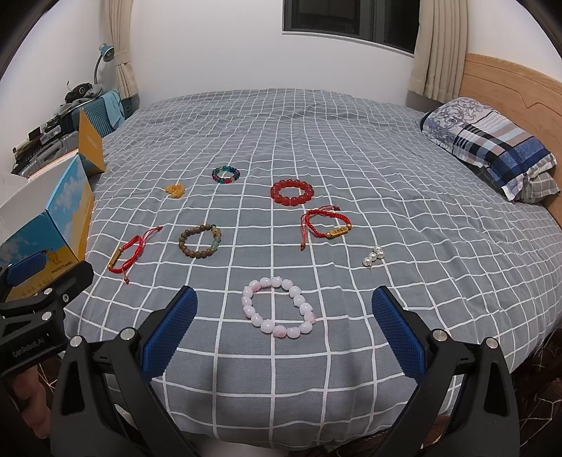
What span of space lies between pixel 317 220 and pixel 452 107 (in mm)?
969

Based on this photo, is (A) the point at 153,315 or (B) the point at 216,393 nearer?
(A) the point at 153,315

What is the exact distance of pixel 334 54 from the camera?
2.940 ft

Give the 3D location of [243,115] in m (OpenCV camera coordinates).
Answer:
(-0.189, -0.492, 0.833)

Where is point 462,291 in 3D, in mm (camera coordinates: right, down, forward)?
(236, 84, 213)

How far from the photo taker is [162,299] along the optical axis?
20.5 cm

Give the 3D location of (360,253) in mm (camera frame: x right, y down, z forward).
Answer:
(97, 32, 275)

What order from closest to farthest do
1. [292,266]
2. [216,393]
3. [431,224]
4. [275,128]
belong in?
[216,393]
[292,266]
[431,224]
[275,128]

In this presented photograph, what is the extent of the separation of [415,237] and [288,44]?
118.8 cm

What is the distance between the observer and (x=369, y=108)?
92.8 centimetres

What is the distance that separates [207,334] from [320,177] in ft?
1.116

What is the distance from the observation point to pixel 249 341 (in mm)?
173

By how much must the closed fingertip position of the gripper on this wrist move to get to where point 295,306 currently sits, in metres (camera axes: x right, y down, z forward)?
(0.007, 0.041, 0.079)

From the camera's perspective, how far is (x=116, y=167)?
477 millimetres

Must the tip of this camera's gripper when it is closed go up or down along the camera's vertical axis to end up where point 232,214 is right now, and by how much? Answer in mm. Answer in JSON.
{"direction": "up", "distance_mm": 59}

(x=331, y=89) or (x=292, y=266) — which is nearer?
(x=292, y=266)

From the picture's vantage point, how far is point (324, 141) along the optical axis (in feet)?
2.049

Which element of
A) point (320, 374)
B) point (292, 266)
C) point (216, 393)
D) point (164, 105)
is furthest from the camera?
point (164, 105)

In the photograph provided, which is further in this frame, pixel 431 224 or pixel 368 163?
pixel 368 163

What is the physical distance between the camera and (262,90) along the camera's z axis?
3.337ft

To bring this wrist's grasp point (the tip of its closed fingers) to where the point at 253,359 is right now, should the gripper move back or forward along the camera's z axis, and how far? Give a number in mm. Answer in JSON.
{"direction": "forward", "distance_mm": 32}

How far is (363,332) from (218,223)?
0.782 ft

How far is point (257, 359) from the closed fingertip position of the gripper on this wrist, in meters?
0.086

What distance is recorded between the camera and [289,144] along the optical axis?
583mm

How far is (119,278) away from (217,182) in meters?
0.245

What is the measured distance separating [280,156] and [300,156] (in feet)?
0.159

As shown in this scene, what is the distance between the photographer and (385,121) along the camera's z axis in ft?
2.779
